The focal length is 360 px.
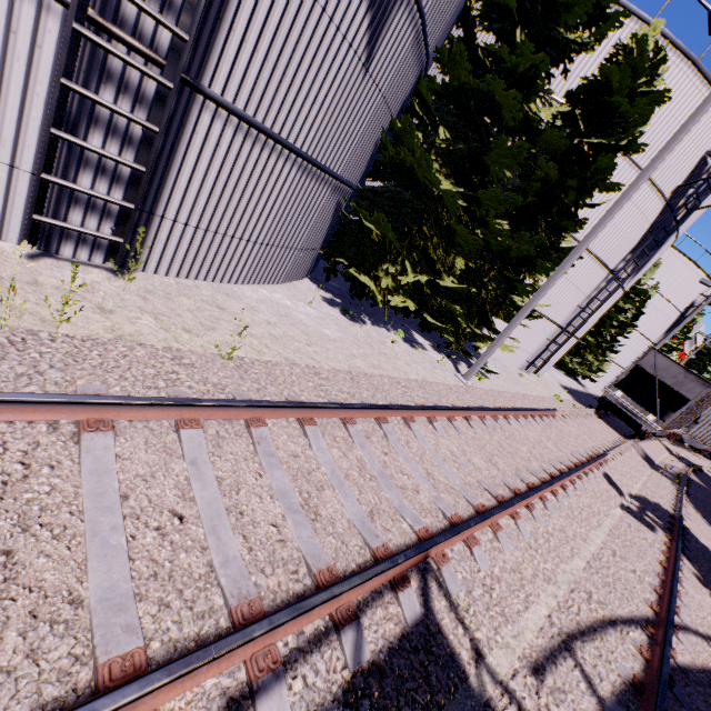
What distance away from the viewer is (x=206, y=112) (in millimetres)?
4852

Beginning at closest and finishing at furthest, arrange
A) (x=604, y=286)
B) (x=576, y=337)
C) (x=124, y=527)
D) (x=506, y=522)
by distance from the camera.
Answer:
(x=124, y=527) < (x=506, y=522) < (x=604, y=286) < (x=576, y=337)

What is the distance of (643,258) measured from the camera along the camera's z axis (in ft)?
51.8

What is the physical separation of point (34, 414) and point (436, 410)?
19.6ft

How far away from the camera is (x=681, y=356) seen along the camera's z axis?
48438 mm

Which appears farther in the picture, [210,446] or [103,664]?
[210,446]

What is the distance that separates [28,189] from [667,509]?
56.7ft

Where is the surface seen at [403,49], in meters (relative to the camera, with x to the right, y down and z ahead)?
(0.91, -5.79, 6.72)

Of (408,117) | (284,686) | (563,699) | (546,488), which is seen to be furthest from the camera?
(408,117)

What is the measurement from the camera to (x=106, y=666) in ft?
6.29

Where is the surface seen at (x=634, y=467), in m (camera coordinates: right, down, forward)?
(11.29, 4.51, 14.36)

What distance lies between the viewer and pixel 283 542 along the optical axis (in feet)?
10.5

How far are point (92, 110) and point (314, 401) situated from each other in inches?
175

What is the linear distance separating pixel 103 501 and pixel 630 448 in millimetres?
20809

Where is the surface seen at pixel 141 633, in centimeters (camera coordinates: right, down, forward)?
(-128, 167, 213)

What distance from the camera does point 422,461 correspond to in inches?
221

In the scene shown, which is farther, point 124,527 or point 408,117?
point 408,117

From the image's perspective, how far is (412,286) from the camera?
12.3m

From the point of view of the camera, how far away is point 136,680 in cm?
183

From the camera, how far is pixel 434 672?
3094mm

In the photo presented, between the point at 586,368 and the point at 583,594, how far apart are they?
26405 millimetres

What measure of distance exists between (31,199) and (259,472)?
4.12 m

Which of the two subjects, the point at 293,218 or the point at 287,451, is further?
the point at 293,218
